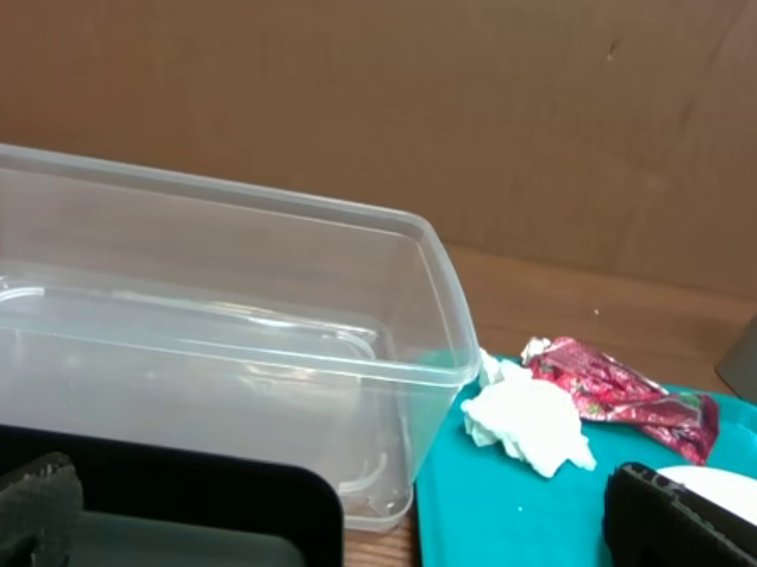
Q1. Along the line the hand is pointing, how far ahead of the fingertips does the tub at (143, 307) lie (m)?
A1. That'd be 0.289 m.

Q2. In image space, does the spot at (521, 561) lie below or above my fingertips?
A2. In the photo, the spot at (521, 561) is below the fingertips.

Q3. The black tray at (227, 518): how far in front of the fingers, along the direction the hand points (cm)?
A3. 11.8 cm more.

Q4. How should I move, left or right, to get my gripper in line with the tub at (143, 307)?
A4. From what I can see, left.

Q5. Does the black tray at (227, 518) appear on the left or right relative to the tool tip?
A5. It's left for the black tray at (227, 518).

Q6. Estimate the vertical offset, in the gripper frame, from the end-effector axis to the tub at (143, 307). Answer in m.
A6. Go 0.118 m down.

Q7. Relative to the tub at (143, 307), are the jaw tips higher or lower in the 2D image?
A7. The jaw tips are lower in the 2D image.

